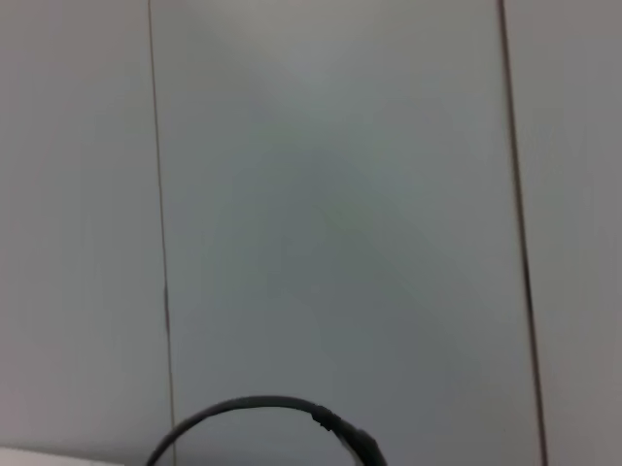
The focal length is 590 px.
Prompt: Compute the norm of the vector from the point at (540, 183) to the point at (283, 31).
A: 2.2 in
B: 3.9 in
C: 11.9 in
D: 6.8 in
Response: C

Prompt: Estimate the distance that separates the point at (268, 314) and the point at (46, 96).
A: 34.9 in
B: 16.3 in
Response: B

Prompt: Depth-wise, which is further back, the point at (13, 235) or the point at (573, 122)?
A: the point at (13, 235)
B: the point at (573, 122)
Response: A

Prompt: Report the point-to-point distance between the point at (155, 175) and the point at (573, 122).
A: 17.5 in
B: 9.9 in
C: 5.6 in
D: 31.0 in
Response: A

